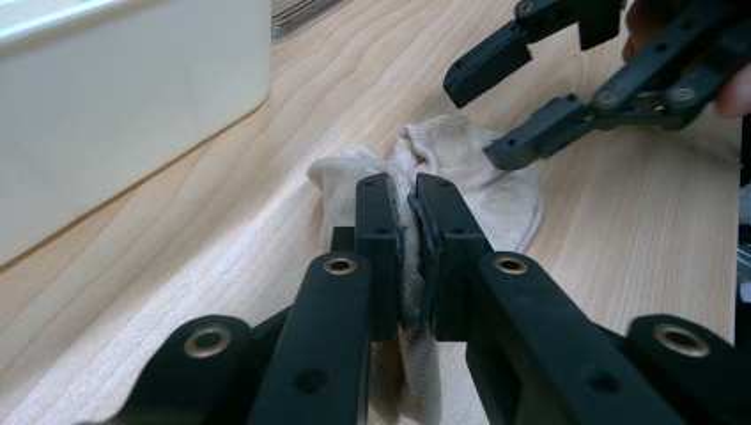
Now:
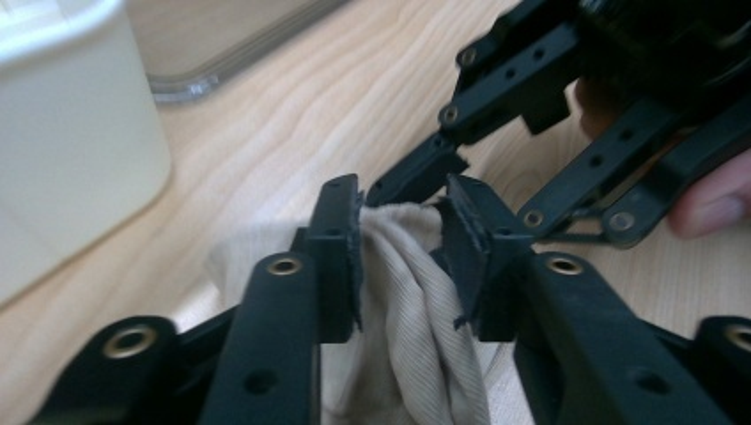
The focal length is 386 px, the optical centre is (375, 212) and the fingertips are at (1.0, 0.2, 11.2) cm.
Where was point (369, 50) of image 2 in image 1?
[413, 8]
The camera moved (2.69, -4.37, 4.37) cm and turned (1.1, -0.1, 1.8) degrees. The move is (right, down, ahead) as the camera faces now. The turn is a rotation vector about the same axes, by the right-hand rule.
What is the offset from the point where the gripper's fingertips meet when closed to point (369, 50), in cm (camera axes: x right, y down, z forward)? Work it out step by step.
Match in image 1: (413, 8)
Lens distortion: small
With the camera's turn undone = (413, 8) rotated by (-1.1, 0.1, -1.8) degrees = (407, 16)
Disparity in x = 407 − 369 = 38 px
Pixels from centre = 407 − 375 = 32 px
Depth = (focal length × move right − pixels from centre × move ahead) / disparity = (386 × 2.69 − 32 × 4.37) / 38 = (1038.34 − 139.84) / 38 = 898.5 / 38 = 23.6 cm
Right of the camera = (x − centre x) × depth / focal length = (369 − 375) × 23.6 / 386 = -0.4 cm
Down from the camera = (y − centre y) × depth / focal length = (50 − 212) × 23.6 / 386 = -9.9 cm
From the fingertips = (right, down, depth) − fingertips = (-0.4, -9.9, 23.6) − (1.0, 0.2, 11.2) = (-1.4, -10.1, 12.4) cm
Would the fingertips close on that exact spot? no
